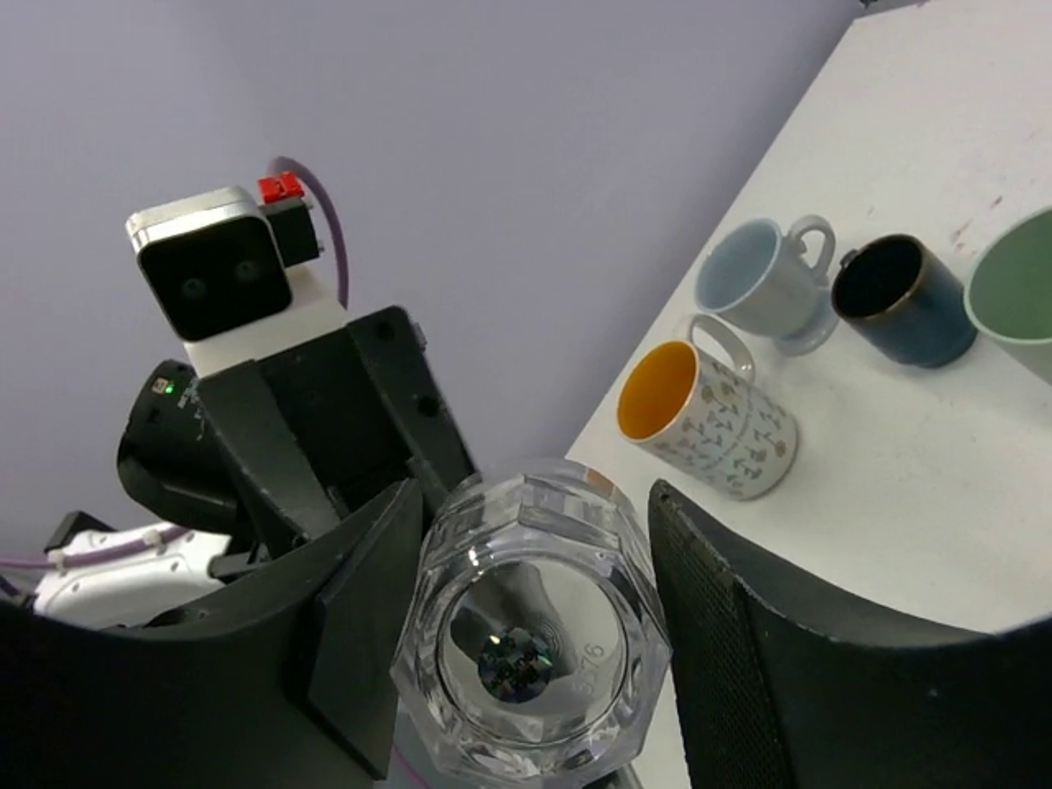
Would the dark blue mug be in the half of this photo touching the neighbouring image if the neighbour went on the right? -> yes
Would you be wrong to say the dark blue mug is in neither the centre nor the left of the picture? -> no
